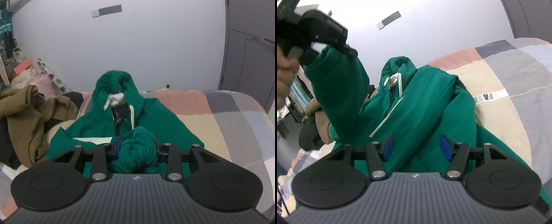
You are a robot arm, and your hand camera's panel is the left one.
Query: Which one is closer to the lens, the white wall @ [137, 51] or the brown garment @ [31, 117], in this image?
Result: the brown garment
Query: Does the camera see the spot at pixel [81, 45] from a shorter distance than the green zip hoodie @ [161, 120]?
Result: no
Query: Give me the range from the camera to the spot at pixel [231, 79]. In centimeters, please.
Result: 119.5 centimeters
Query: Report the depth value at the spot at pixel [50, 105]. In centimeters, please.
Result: 49.1 centimeters
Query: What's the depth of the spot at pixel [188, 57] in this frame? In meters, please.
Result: 1.378 meters
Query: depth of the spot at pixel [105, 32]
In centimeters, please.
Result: 124.2 centimeters
